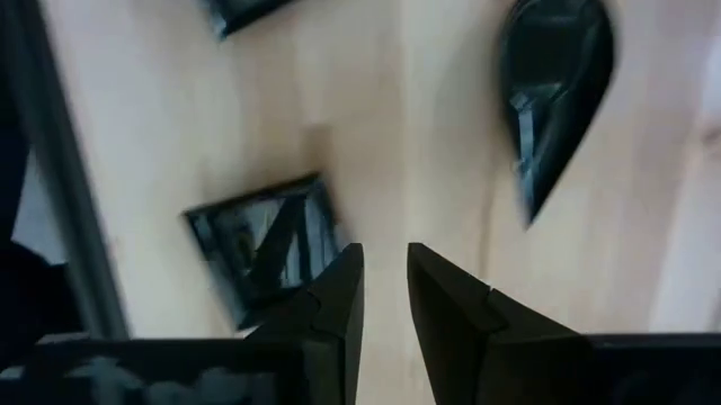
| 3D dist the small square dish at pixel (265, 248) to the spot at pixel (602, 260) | 0.16 m |
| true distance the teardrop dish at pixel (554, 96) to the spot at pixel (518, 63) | 0.02 m |
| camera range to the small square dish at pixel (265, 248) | 0.17 m |
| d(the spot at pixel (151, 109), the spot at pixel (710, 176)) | 0.25 m |
